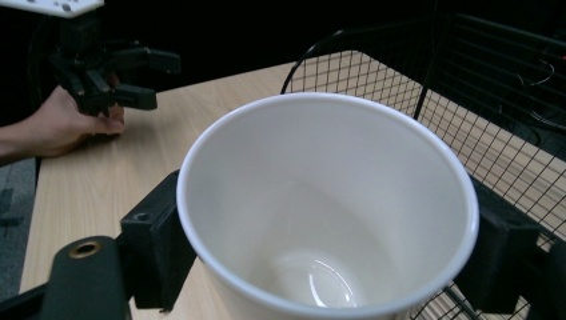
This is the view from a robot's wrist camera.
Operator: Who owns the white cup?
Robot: The photo doesn't show who owns it, so I can't tell.
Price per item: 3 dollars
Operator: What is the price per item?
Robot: The price per item is 3 dollars.
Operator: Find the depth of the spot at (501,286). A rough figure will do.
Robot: 6cm.
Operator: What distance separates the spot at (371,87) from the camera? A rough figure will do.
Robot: 51cm.
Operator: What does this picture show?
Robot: It shows a white cup held between black gripper fingers over a wooden table, with a wire basket and a person's hand nearby.
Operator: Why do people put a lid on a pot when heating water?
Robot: A lid keeps heat in, so the water boils faster.
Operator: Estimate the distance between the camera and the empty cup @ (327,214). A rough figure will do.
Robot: 12cm.
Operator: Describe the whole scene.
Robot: A black gripper holds a white cup above a light wooden table, with the inside of the cup facing the camera. A black wire basket sits on the right. On the left, a person's hand rests on the table beside another black gripper-like device.
